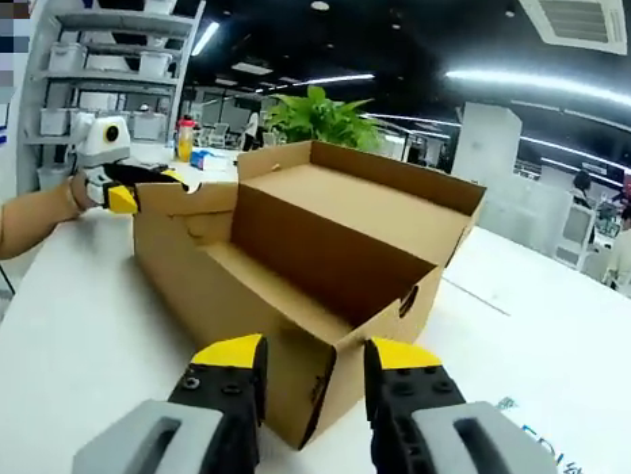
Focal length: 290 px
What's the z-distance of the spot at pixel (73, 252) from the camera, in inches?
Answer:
around 10.0 in
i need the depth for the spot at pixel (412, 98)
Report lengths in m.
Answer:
around 4.731 m
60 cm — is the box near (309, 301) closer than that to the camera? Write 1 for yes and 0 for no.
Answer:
1
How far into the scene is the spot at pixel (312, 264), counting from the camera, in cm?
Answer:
around 30.9 cm
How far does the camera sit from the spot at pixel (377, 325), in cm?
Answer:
around 13.5 cm
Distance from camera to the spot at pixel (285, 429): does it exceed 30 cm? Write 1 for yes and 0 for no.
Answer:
0
